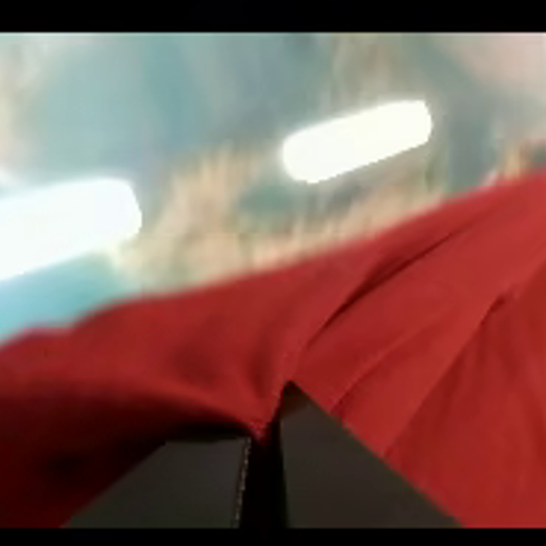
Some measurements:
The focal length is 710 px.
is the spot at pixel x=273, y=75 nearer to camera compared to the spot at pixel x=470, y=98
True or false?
True.
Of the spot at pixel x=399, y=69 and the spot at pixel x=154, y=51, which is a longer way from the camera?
spot at pixel x=399, y=69
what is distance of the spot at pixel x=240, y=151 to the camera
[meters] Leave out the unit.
0.325
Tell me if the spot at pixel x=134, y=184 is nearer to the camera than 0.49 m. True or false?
True.
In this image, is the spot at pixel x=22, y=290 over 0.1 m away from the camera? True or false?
True.
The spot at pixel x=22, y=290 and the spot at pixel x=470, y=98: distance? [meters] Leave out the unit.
0.319
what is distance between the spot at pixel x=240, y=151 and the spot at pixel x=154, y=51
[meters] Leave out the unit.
0.057
